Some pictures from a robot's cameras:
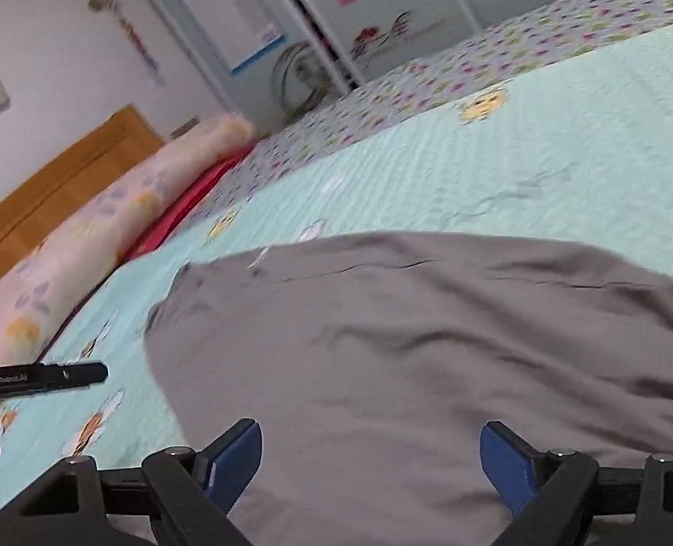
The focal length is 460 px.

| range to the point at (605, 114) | 38.4 cm |
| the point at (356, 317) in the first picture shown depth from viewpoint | 34.2 cm |
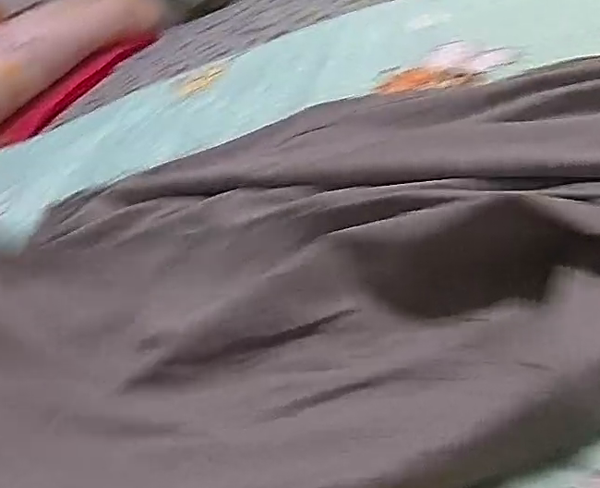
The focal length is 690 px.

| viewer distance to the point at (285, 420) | 23.2 cm |
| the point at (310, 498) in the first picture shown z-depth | 22.6 cm |
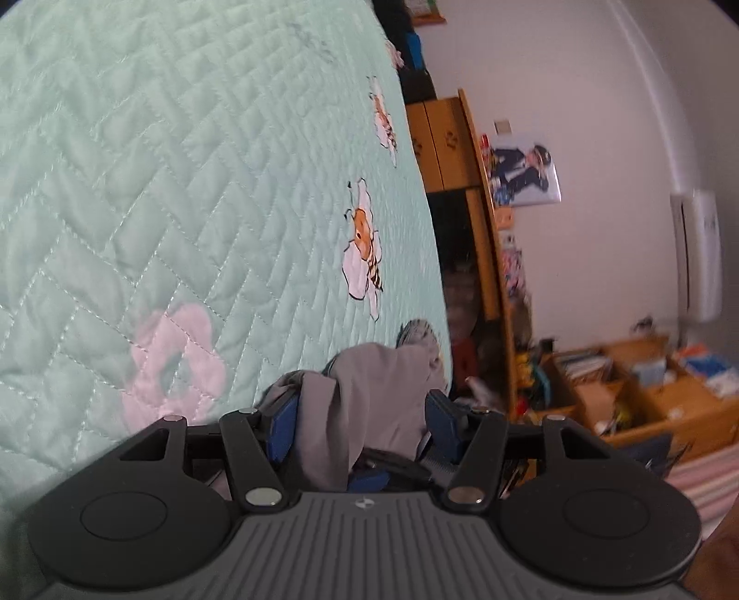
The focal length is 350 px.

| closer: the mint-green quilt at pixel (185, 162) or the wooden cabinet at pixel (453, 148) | the mint-green quilt |
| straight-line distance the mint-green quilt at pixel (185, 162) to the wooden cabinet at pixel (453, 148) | 140.3 cm |
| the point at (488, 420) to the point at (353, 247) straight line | 19.7 cm |
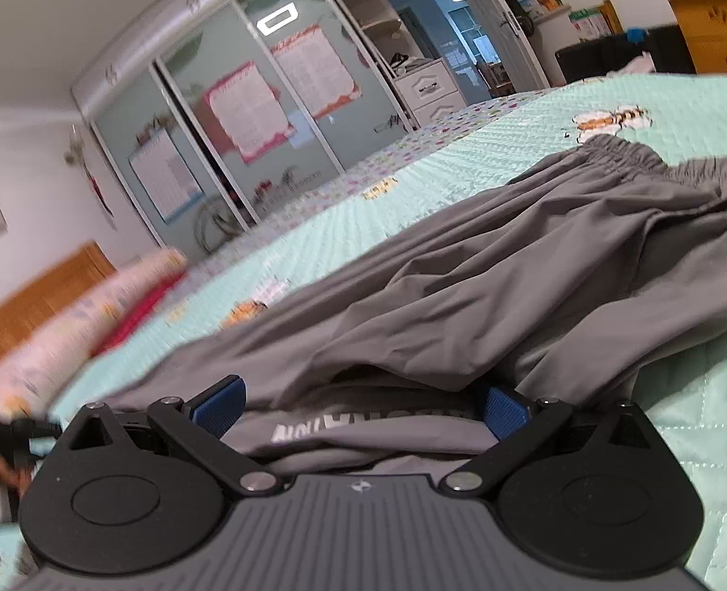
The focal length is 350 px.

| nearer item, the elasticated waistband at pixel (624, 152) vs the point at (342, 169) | the elasticated waistband at pixel (624, 152) |
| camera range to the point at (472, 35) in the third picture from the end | 61.0 cm |
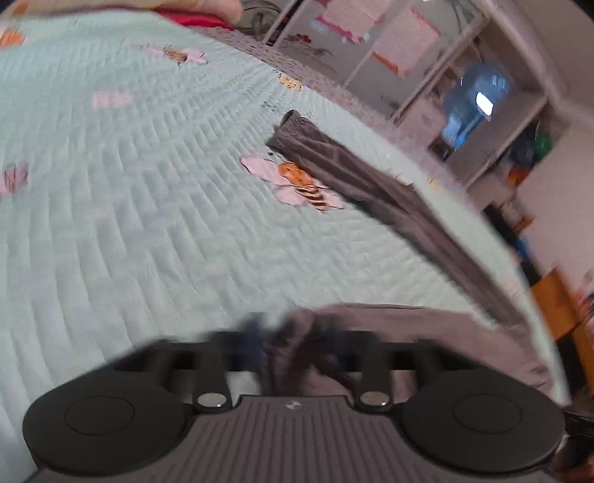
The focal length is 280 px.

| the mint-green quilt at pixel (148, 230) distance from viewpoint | 15.0 cm |
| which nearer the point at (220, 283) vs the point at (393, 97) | the point at (220, 283) |
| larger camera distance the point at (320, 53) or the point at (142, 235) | the point at (320, 53) |
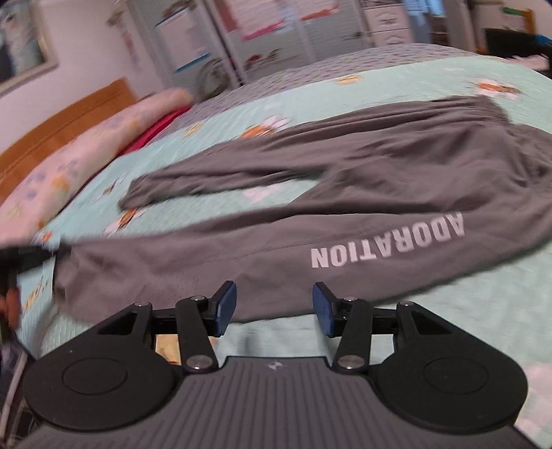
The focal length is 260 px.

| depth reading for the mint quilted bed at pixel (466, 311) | 12.4 cm |
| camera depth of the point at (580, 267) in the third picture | 171.8 cm |
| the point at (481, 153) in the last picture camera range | 20.7 cm |
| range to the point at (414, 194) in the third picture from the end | 50.1 cm |
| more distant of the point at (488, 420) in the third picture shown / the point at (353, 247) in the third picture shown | the point at (353, 247) in the third picture shown |
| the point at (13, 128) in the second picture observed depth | 130.5 cm |
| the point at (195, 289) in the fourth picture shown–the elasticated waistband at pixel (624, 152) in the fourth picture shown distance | 109.1 cm |
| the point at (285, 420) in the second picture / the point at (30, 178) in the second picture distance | 71.9 cm |
